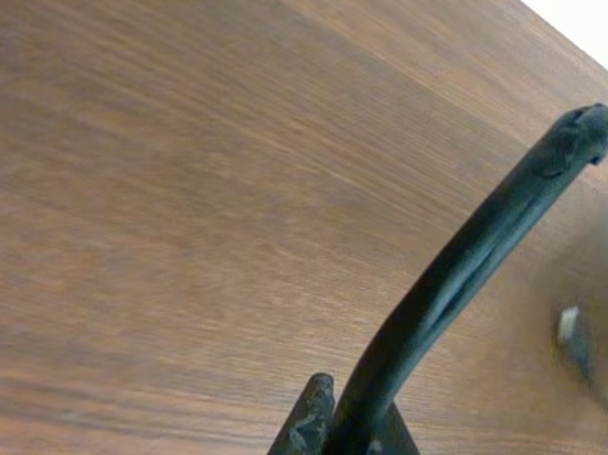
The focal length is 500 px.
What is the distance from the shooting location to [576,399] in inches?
15.44

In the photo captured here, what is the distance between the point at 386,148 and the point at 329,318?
0.13 m

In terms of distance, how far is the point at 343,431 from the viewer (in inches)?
2.72

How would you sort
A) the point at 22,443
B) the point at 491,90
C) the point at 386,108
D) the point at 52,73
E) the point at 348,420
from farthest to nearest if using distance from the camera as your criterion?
1. the point at 491,90
2. the point at 386,108
3. the point at 52,73
4. the point at 22,443
5. the point at 348,420

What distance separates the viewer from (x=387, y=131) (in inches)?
13.93

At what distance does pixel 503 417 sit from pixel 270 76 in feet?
0.96

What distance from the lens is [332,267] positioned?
31.3 centimetres

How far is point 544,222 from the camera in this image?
16.34 inches

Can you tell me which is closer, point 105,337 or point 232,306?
point 105,337

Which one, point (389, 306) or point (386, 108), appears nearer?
point (389, 306)

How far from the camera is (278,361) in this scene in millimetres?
286

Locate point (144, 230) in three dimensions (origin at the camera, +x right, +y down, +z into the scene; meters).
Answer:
(-0.082, 0.002, 0.268)

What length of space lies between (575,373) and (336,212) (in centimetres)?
26.0

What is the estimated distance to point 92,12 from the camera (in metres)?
0.28

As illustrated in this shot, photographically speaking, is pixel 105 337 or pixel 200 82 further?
pixel 200 82

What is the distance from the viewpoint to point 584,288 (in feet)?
1.39

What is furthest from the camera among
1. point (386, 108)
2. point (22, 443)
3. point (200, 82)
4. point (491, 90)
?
point (491, 90)

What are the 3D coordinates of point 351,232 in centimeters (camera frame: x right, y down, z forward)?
(3.2, 0.3, 32.4)

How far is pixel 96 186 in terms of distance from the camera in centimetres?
26.2

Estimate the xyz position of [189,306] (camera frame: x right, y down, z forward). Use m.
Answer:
(-0.060, 0.042, 0.270)

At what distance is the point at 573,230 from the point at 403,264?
204 mm

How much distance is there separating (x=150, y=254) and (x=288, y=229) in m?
0.08

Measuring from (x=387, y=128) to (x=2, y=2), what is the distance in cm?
23.3
